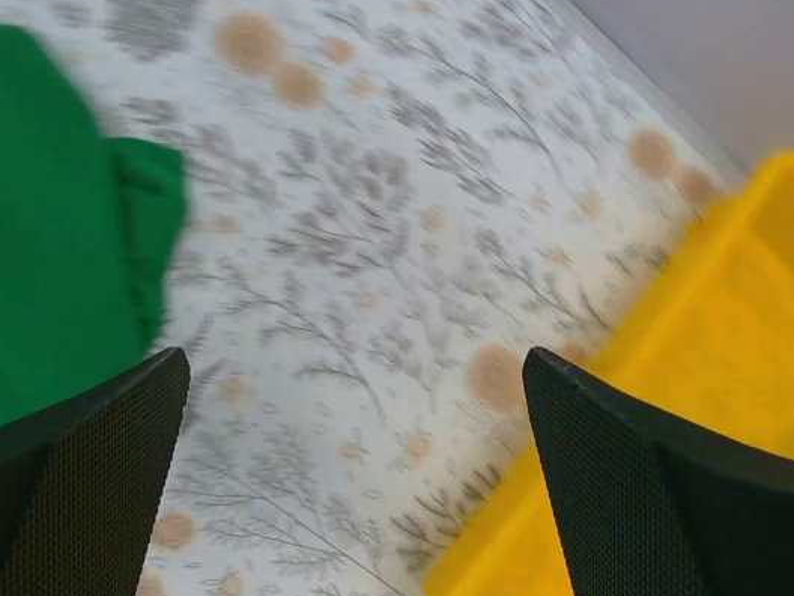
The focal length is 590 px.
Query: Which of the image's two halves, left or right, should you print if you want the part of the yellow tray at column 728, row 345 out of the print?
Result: left
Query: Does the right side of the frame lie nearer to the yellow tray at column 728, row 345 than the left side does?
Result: yes
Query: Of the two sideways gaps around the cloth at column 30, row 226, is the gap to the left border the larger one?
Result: no
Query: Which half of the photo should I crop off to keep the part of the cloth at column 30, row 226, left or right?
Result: right
